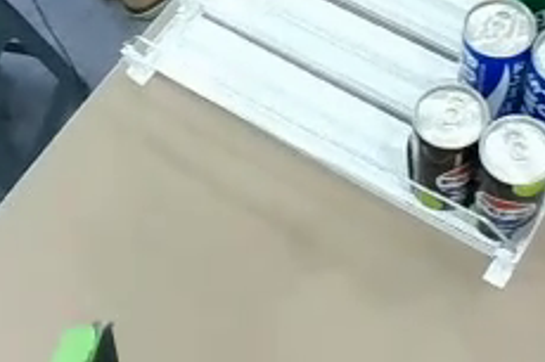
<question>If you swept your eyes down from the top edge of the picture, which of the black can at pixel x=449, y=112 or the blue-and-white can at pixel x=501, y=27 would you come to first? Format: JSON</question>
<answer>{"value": "the blue-and-white can"}</answer>
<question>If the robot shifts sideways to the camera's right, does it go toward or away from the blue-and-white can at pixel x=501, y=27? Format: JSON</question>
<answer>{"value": "toward"}</answer>
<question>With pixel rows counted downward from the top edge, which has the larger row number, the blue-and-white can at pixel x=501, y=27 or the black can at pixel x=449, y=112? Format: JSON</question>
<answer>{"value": "the black can"}</answer>
